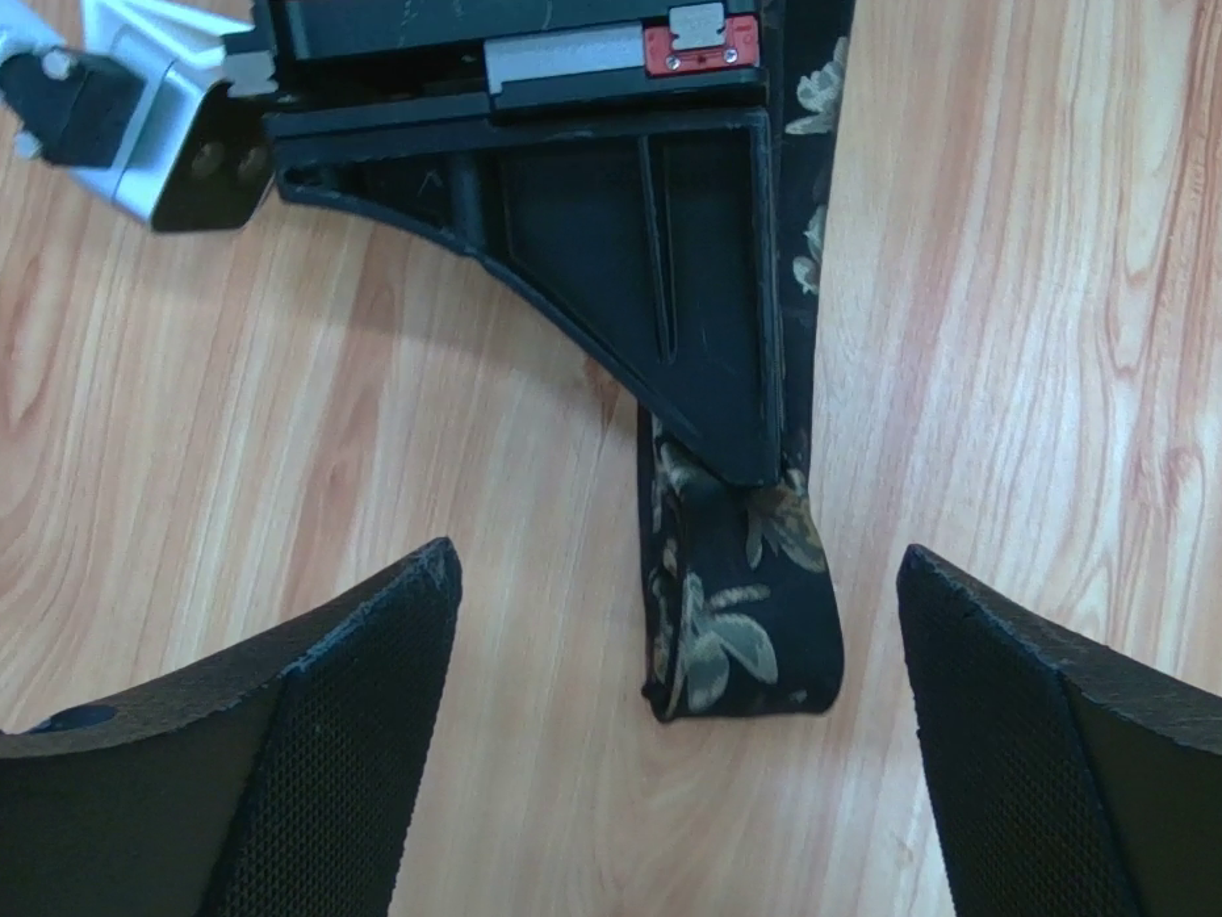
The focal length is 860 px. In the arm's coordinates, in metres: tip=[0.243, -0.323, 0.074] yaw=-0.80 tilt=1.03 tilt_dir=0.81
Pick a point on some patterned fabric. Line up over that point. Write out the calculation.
Patterned fabric: pixel (741, 603)
Spot straight below the gripper: (689, 575)
Error right in the image ≈ 0.011 m
Error up in the image ≈ -0.005 m
Image right, in the arm's axes = (cos(yaw), sin(yaw)) = (cos(-0.80), sin(-0.80)) = (0.697, -0.717)
Image up, in the arm's axes = (-sin(yaw), cos(yaw)) = (0.717, 0.697)
Move = error right * image right + error up * image up = 0.011 * (0.697, -0.717) + (-0.005) * (0.717, 0.697) = (0.004, -0.011) m
Target = tip + move = (0.243, -0.323) + (0.004, -0.011) = (0.247, -0.334) m
Distance to move = sqrt(0.004^2 + (-0.011)^2) = 0.012 m
Lined up before the move (within 0.02 m)? 0.012 < 0.02, so yes
